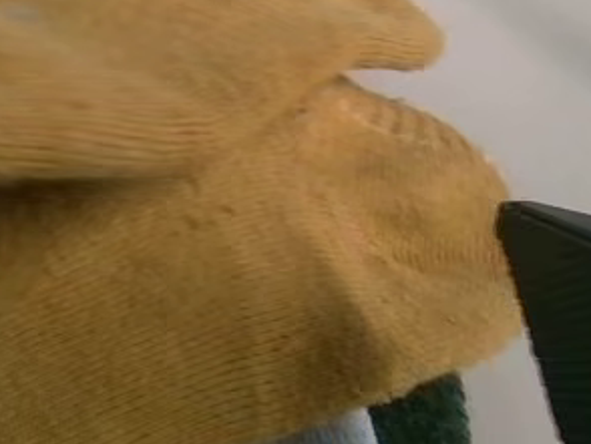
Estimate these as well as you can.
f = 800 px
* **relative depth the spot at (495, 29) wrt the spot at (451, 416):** 6.6 inches
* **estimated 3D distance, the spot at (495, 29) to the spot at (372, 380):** 8.4 inches
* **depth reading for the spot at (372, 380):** 4.7 inches
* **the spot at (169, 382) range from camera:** 4.0 inches
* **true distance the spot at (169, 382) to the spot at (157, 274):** 0.6 inches
